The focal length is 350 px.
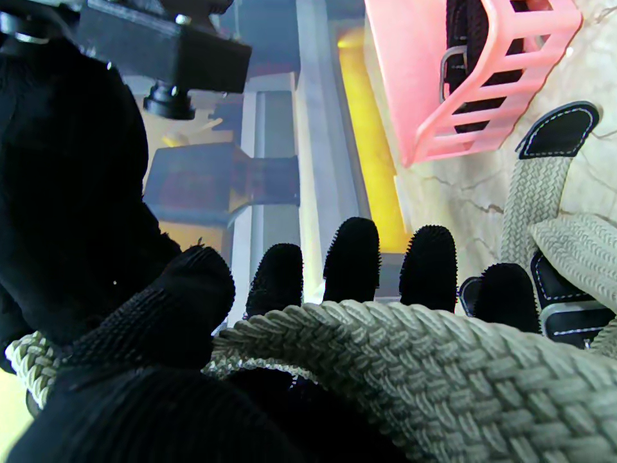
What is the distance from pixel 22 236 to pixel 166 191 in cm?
48.7

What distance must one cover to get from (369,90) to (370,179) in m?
0.256

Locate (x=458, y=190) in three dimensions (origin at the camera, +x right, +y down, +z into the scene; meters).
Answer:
(0.161, -0.044, 0.373)

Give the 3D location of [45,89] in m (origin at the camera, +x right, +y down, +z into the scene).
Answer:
(-0.095, -0.051, 0.131)

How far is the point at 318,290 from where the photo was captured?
0.485 meters

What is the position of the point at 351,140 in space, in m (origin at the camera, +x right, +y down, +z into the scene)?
(0.083, -0.172, 0.671)

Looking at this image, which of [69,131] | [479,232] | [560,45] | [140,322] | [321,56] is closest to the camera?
[140,322]

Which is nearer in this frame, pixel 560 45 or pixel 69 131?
pixel 69 131

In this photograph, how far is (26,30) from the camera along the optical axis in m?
0.120

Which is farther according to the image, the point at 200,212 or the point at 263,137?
the point at 263,137

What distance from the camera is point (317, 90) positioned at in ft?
2.478

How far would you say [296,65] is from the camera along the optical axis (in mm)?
803

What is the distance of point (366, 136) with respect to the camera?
0.679 meters

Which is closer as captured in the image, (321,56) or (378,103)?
(378,103)

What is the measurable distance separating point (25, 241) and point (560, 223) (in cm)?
23.8

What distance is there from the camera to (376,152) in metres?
0.657

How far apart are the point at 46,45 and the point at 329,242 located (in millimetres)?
432

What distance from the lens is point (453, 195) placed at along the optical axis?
0.386 meters

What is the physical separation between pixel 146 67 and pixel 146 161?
93 mm

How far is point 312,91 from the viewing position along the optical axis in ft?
2.477

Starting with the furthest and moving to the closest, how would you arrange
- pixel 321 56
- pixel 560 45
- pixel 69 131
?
pixel 321 56 > pixel 560 45 > pixel 69 131

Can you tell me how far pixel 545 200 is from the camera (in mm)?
217

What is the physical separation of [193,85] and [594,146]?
0.674 ft
